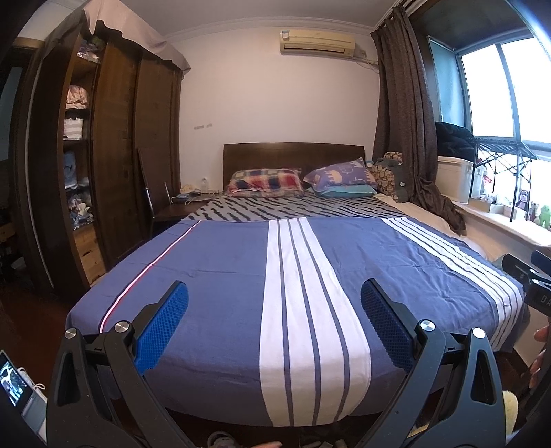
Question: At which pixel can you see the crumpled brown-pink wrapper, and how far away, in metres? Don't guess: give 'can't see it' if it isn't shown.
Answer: can't see it

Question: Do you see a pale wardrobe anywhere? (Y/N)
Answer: N

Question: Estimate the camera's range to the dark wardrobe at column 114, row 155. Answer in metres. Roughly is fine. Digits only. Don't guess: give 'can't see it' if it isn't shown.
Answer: 1.2

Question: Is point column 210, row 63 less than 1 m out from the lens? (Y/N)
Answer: N

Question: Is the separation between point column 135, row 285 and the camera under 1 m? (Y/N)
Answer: Y

